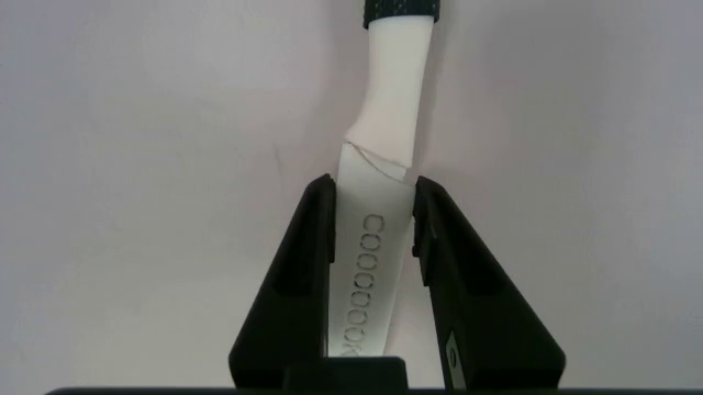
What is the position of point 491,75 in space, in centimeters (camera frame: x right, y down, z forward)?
(5.3, -4.5, 13.0)

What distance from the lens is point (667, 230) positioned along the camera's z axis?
0.470 feet

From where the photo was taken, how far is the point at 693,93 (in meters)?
0.132

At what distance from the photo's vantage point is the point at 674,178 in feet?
0.455

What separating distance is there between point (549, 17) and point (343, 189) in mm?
97

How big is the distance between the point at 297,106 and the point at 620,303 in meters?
0.158

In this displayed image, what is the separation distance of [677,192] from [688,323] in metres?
0.060

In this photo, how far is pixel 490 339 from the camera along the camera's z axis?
0.069 metres

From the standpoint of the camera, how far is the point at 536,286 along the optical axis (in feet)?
0.487

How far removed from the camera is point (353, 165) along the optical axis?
0.117 meters

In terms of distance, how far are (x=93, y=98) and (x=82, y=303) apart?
0.284 feet

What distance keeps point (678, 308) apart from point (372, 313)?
0.437 feet

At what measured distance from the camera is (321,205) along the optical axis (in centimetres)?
10.7

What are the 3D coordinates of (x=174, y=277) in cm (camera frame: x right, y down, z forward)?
(-7.3, 3.3, 14.8)

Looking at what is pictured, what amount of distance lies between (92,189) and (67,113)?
0.098ft

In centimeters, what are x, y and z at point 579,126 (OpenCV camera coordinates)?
(8.8, -2.7, 13.4)

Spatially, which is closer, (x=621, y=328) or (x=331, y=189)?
(x=331, y=189)

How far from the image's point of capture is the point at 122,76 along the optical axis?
13.2cm

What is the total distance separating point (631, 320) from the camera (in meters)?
0.152

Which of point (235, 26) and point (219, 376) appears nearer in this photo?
point (235, 26)

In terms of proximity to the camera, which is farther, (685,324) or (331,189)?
(685,324)
